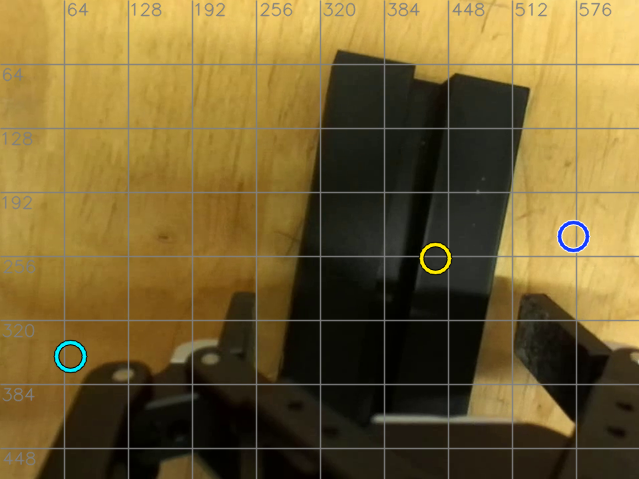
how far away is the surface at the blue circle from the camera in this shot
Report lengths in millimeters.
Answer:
Approximately 183 mm.
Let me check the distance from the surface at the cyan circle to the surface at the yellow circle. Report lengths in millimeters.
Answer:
Approximately 127 mm.
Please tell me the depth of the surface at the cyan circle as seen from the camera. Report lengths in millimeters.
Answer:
Approximately 163 mm.
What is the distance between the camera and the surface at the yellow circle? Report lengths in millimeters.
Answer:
Approximately 160 mm.
